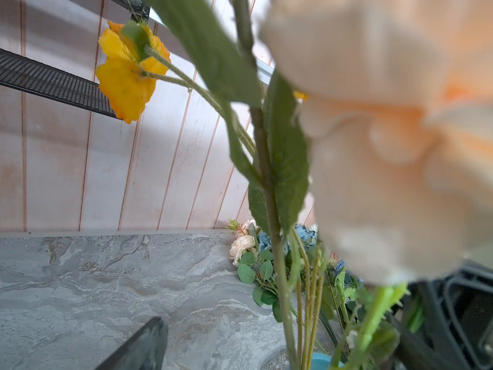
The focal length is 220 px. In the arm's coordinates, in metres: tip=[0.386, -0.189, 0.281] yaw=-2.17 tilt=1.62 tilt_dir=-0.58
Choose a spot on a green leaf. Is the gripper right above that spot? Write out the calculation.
Green leaf: at (247, 275)
Going straight down, the gripper lands at: (268, 327)
Gap right in the image ≈ 0.057 m (measured parallel to the ground, though from here the point appears left of the landing spot)
Gap up in the image ≈ 0.317 m
Image right, in the arm's axes = (cos(yaw), sin(yaw)) = (cos(-2.17), sin(-2.17)) = (-0.564, -0.826)
Image up, in the arm's axes = (-sin(yaw), cos(yaw)) = (0.826, -0.564)
Move = gap right × image right + gap up × image up = 0.057 × (-0.564, -0.826) + 0.317 × (0.826, -0.564) = (0.230, -0.226) m
New position = tip + move = (0.386, -0.189) + (0.230, -0.226) = (0.616, -0.415) m
Distance to move = √(0.230² + (-0.226)²) = 0.322 m
Lined up (within 0.02 m)? 0.322 ≥ 0.02, so no
